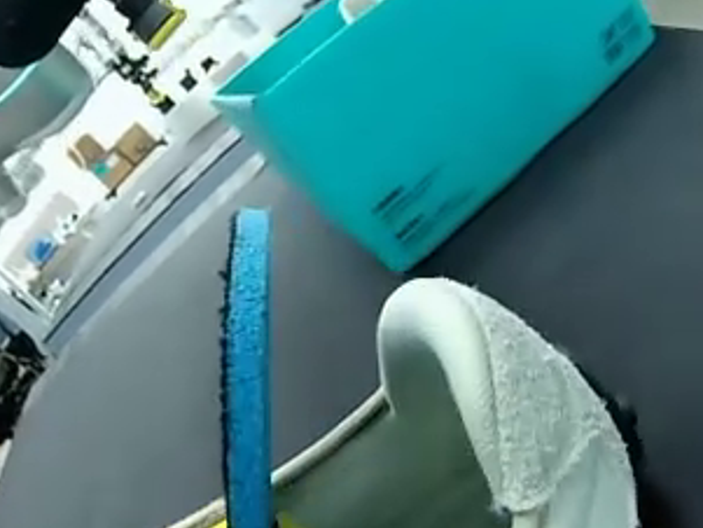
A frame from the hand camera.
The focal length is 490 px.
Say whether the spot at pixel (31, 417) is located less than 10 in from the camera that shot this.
no
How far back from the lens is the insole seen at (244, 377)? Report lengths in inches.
approximately 3.1 in
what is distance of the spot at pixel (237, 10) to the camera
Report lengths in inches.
approximately 138.2 in
